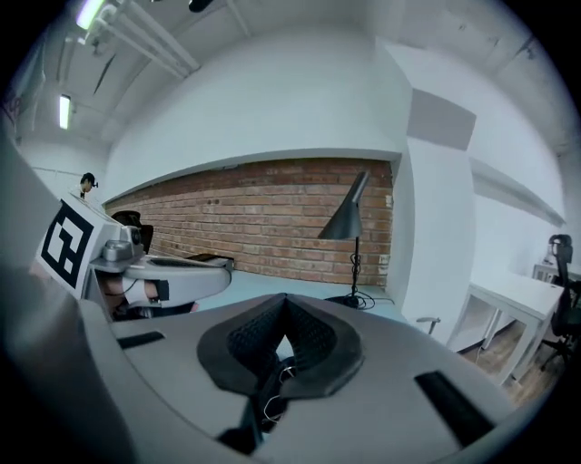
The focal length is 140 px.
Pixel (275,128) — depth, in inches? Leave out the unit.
23.9

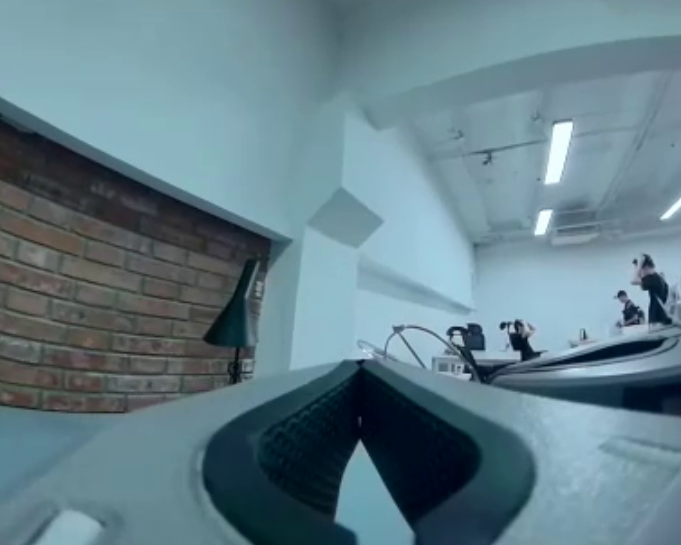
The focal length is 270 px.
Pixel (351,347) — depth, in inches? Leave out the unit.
51.2

